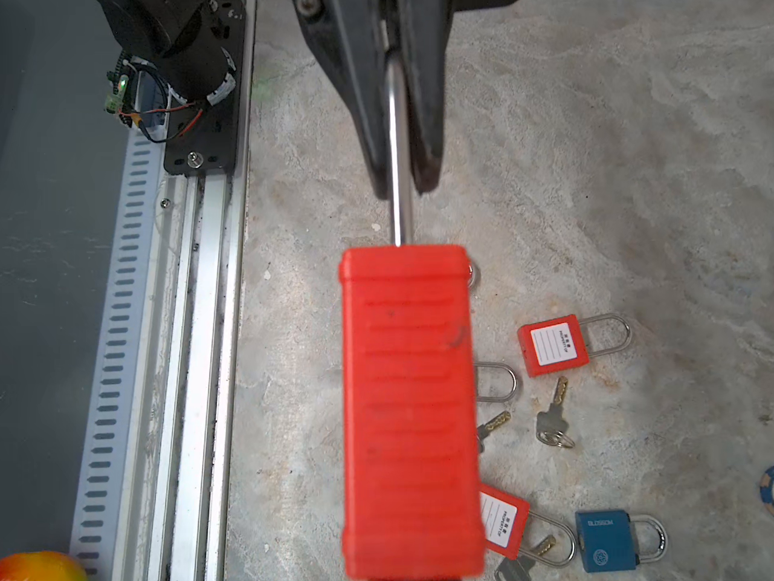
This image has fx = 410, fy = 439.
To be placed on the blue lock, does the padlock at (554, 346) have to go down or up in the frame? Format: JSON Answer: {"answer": "down"}
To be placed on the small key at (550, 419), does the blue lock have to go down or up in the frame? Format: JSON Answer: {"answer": "up"}
